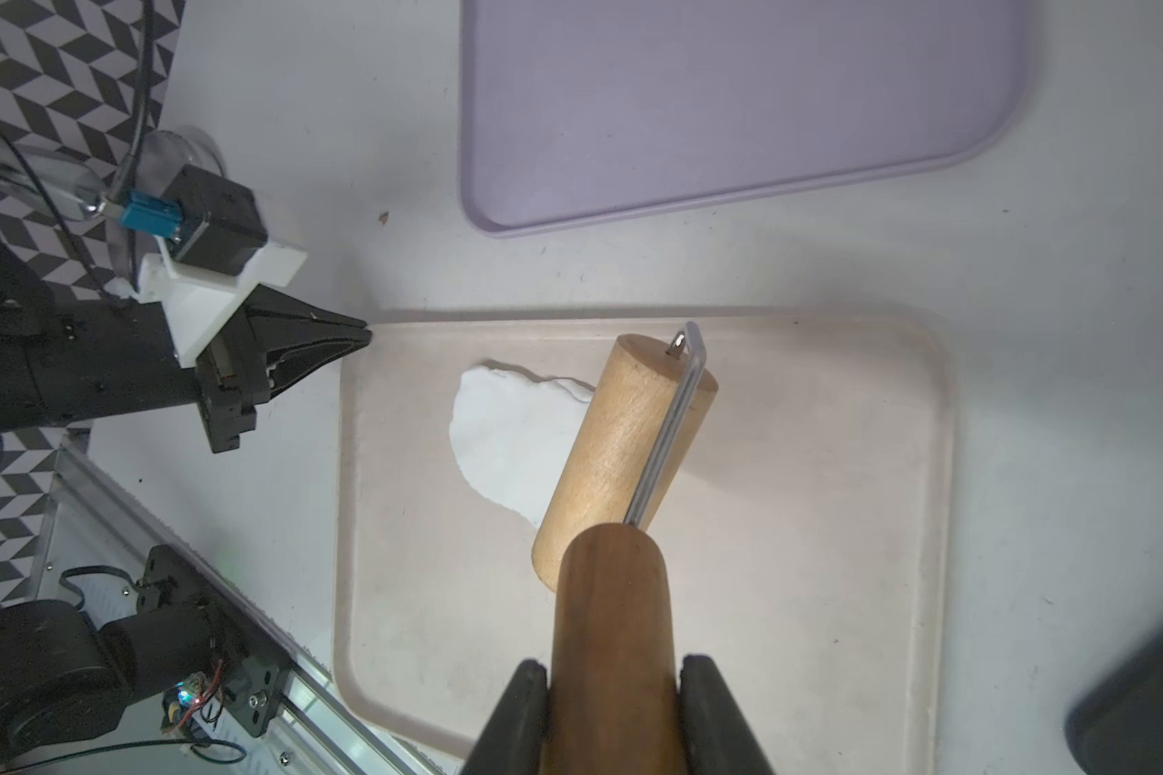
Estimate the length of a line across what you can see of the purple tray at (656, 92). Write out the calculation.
Actual size ≈ 30.5 cm
Edge pixels: (462, 105), (1016, 105)
Apparent size = 1016 − 462 = 554 px
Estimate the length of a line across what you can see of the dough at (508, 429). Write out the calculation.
Actual size ≈ 7.9 cm
Edge pixels: (482, 495), (529, 379)
Apparent size = √((529 − 482)² + (495 − 379)²) = 125 px
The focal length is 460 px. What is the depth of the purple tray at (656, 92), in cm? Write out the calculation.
Depth = focal length × actual size ÷ apparent size = 460 × 30.5 ÷ 554 = 25.3 cm
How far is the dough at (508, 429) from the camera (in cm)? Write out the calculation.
Depth = focal length × actual size ÷ apparent size = 460 × 7.9 ÷ 125 = 29.1 cm
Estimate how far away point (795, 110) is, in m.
0.25
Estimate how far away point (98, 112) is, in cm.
46.2
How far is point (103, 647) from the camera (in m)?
0.35
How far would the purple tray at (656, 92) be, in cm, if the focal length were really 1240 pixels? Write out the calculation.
Depth = focal length × actual size ÷ apparent size = 1240 × 30.5 ÷ 554 = 68.3 cm
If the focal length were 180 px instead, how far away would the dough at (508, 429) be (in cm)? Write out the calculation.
Depth = focal length × actual size ÷ apparent size = 180 × 7.9 ÷ 125 = 11.4 cm
